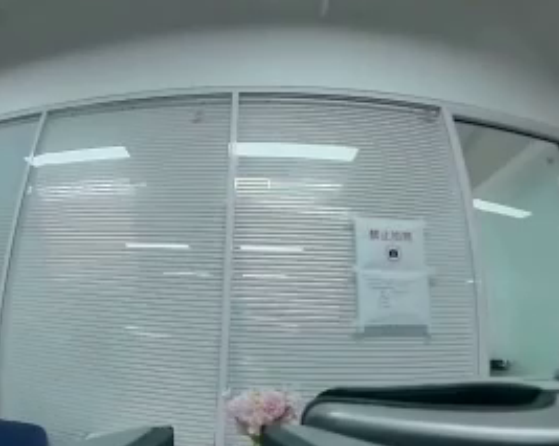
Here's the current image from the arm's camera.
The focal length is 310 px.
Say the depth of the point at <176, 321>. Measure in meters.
1.164 meters
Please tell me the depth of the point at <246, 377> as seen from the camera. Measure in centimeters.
111.2 centimeters
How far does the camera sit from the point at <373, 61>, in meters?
1.726 meters
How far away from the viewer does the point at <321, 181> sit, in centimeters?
143.8 centimeters
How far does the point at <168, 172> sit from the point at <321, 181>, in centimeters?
69.9 centimeters
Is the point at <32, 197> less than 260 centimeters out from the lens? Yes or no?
yes
